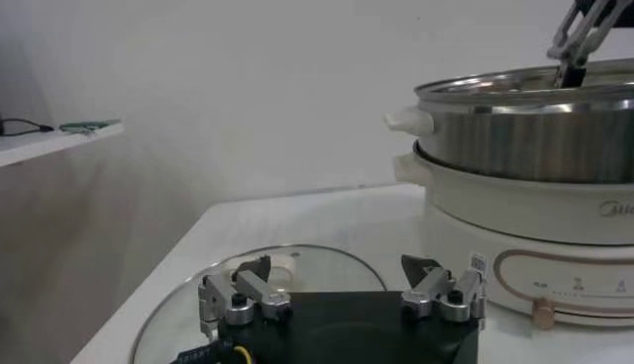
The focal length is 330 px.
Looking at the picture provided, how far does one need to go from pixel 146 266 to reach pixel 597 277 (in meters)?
0.876

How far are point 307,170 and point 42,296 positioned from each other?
802 mm

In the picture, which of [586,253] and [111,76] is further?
[111,76]

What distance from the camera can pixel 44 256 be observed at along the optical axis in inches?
32.17

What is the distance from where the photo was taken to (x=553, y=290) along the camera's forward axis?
28.5 cm

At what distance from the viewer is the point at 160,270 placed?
19.49 inches

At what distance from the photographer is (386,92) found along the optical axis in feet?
2.132

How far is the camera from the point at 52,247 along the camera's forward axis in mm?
807

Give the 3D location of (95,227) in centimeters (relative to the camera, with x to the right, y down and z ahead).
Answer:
(-54.5, 10.2, 78.2)

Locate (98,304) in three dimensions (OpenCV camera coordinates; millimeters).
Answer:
(-595, 320, 865)

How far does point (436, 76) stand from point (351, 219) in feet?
1.076

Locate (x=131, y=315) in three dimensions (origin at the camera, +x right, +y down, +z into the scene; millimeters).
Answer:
(-236, 162, 402)

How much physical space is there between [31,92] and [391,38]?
2.462ft

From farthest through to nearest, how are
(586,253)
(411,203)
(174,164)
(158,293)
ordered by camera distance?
(174,164), (411,203), (158,293), (586,253)

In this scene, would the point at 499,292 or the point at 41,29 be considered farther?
the point at 41,29

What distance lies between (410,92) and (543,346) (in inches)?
19.22

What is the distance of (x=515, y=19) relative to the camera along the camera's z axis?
59.4cm

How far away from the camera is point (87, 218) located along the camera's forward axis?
30.50 inches

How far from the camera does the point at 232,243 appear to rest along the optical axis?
0.548m

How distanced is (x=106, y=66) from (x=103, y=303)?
24.12 inches

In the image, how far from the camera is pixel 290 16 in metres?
0.609

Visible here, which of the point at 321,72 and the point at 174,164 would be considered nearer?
the point at 321,72

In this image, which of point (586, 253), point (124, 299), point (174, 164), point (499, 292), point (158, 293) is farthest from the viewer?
point (124, 299)
